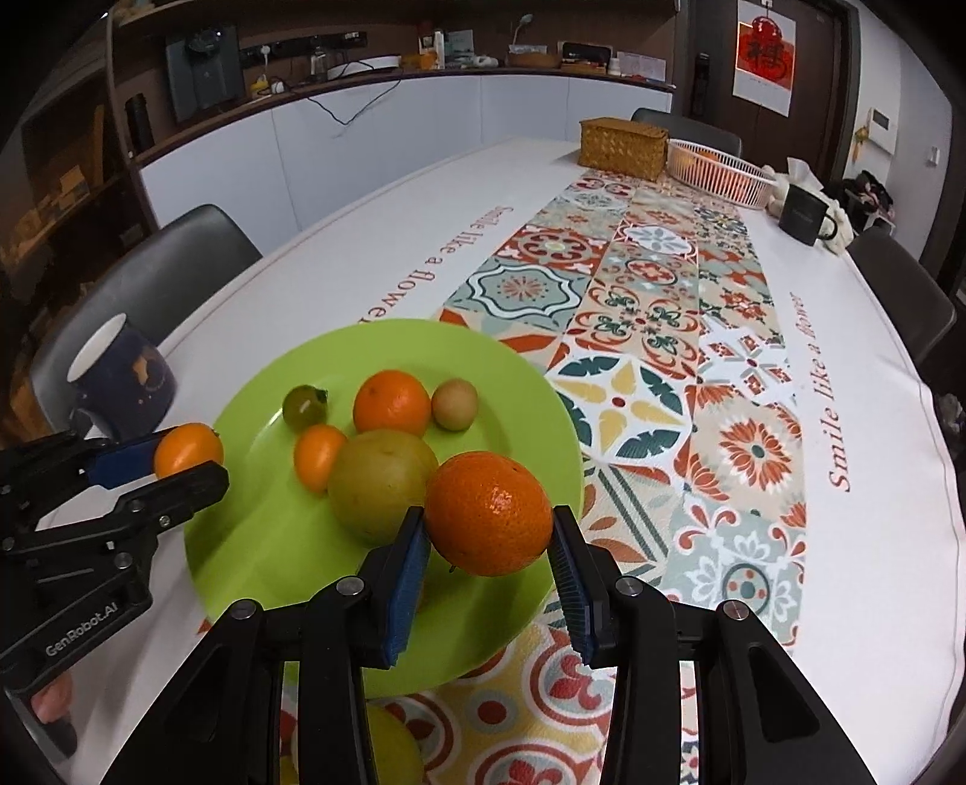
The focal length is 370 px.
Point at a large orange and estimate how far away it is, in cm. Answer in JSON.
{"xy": [488, 512], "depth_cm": 9.3}
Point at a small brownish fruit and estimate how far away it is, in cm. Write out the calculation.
Location: (453, 403)
Endpoints: (454, 378), (454, 432)
Apparent size = 432 − 378 = 54 px
True size ≈ 2.8 cm
Distance = focal length × true size ÷ apparent size = 370 × 2.8 ÷ 54 = 19.2 cm
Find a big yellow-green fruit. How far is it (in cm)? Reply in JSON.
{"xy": [377, 482], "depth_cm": 13.4}
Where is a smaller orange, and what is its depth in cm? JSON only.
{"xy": [187, 447], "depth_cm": 11.8}
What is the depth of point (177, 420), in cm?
22.1
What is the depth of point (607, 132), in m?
0.50
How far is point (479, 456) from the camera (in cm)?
10.9
